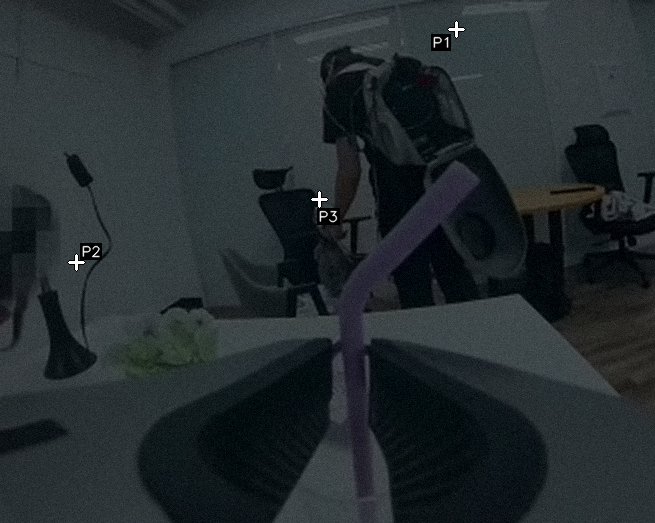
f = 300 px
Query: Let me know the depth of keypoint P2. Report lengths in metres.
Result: 1.82 m
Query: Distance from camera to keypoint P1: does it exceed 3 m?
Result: No
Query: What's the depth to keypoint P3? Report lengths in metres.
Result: 2.46 m
